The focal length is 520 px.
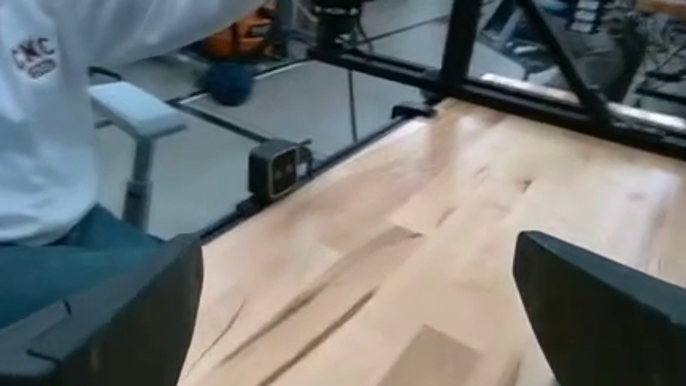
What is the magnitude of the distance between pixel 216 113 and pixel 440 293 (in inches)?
106.84

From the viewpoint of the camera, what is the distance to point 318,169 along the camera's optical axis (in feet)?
1.973

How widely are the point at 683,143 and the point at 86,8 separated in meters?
0.773

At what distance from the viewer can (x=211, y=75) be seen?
3184mm

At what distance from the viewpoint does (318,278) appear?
430mm

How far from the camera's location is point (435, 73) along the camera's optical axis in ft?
2.958

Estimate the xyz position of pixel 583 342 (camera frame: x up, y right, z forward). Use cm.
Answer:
(-2.5, 4.0, 8.8)

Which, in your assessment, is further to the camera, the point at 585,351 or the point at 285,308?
the point at 285,308

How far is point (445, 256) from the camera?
0.475 meters

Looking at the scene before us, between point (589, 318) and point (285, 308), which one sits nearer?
point (589, 318)

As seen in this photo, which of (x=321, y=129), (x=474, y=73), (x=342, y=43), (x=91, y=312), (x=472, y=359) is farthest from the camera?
(x=321, y=129)

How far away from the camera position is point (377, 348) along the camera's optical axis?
0.371 m

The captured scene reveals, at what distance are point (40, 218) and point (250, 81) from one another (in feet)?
9.162

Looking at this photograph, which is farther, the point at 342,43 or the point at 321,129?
the point at 321,129

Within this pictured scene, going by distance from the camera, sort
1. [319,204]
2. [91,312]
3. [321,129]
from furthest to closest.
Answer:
[321,129] → [319,204] → [91,312]

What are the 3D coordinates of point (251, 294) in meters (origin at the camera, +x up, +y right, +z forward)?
(-0.080, -0.072, 0.404)

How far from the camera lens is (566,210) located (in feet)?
1.867

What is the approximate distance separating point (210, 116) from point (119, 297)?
2962mm

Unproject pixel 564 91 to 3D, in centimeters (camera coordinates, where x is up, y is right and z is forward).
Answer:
(15.9, 34.5, 82.1)

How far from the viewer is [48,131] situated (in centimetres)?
54.9

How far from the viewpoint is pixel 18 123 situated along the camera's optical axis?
0.511m

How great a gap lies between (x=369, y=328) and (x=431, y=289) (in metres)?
0.073

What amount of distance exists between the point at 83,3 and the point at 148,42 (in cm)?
7.7
